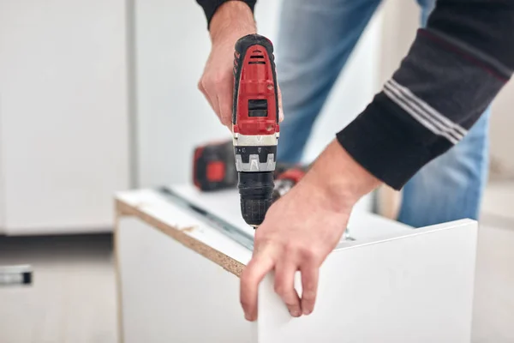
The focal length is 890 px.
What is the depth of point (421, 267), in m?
0.940
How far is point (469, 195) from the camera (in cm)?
120.1
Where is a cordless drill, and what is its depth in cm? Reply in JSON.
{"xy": [254, 125], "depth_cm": 87.8}
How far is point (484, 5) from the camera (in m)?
0.764
